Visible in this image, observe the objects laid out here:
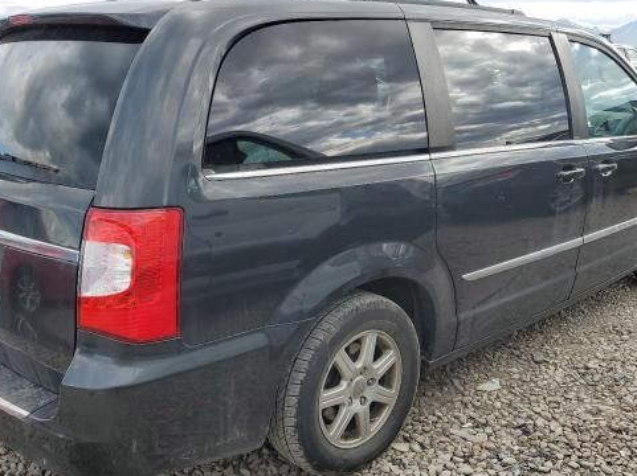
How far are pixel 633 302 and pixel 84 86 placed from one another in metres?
3.79

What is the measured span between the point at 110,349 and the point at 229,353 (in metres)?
0.35

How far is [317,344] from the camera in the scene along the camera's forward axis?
2.26 metres

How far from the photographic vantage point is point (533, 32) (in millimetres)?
3289

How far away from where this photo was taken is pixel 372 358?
2.53 m

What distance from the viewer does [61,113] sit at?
2.11 m

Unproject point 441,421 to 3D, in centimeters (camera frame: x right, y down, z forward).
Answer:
(56, 83, 298)

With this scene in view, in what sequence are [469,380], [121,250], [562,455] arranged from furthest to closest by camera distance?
[469,380] → [562,455] → [121,250]

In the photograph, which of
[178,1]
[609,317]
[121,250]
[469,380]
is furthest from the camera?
[609,317]

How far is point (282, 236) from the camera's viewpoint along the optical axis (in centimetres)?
210

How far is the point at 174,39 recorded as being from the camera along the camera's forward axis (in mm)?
2002

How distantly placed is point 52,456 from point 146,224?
79 centimetres

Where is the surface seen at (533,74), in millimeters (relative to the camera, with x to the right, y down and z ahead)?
(1032, -785, 3220)

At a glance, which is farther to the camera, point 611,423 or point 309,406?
point 611,423

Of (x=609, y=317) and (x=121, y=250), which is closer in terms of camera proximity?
(x=121, y=250)

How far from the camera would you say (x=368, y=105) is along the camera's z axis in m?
2.45

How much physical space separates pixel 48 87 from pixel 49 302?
72 cm

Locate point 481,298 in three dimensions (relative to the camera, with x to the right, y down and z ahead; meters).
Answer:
(0.73, 0.27, 2.95)

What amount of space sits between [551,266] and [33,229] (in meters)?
2.43

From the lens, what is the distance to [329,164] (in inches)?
90.1

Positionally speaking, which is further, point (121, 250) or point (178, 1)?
point (178, 1)

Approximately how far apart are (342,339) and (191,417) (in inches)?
23.7

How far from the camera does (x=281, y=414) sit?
7.43ft
